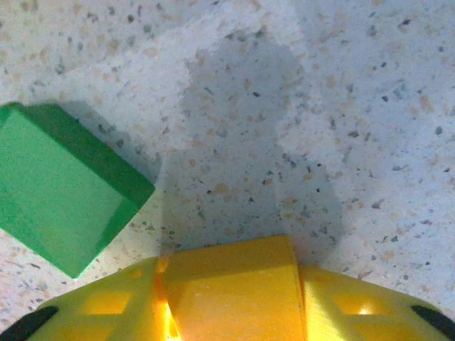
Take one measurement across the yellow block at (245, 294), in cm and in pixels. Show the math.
Physical size ~ 3.8 cm
Edge pixels: (169, 306), (299, 286)
Apparent size = sqrt((299 - 169)**2 + (306 - 286)**2) = 132 px
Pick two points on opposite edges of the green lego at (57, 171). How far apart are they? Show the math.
Physical size ~ 3.4 cm
Edge pixels: (8, 231), (90, 133)
Apparent size = sqrt((90 - 8)**2 + (231 - 133)**2) = 128 px
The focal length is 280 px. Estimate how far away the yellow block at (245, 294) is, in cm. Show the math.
Distance from the camera = focal length * physical size / apparent size = 280 * 3.8 / 132 = 8.1 cm
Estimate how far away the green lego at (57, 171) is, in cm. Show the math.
Distance from the camera = focal length * physical size / apparent size = 280 * 3.4 / 128 = 7.4 cm
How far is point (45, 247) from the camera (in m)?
0.076
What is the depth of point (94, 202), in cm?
7.1
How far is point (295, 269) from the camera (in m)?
0.078
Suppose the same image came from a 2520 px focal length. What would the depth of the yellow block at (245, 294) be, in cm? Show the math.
Distance from the camera = focal length * physical size / apparent size = 2520 * 3.8 / 132 = 72.5 cm
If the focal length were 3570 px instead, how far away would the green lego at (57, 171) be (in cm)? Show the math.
Distance from the camera = focal length * physical size / apparent size = 3570 * 3.4 / 128 = 94.8 cm
